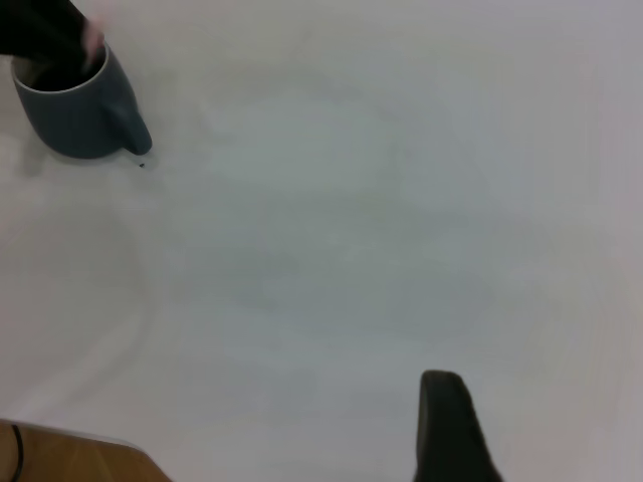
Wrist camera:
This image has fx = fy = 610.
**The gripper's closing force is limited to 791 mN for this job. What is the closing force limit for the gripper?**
The closing force limit is 791 mN.

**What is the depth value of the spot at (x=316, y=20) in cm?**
68.9 centimeters

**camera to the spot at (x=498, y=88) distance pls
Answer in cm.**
64.2 centimeters

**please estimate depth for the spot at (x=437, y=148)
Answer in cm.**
60.1 centimeters

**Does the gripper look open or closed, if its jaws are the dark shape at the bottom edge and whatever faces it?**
Can't tell for sure from this view

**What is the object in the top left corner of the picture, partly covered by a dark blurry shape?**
It is a dark blue-grey mug.

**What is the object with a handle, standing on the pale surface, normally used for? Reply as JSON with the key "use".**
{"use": "holding drinks such as coffee or tea"}

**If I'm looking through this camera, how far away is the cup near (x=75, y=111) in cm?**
54.3 centimeters

